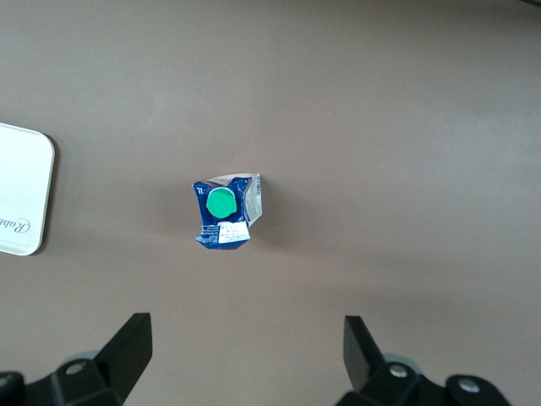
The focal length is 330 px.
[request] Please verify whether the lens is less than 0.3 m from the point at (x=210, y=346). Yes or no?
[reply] No
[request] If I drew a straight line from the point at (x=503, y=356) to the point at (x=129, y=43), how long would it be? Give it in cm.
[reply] Looks like 83.0 cm.
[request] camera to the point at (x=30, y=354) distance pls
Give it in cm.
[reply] Estimated at 60.7 cm.
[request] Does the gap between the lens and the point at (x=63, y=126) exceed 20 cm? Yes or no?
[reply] Yes
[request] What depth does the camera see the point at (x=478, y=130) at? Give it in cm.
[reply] Roughly 52.6 cm from the viewpoint.
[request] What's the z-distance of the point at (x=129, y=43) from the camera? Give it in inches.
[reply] That's 20.9 in.
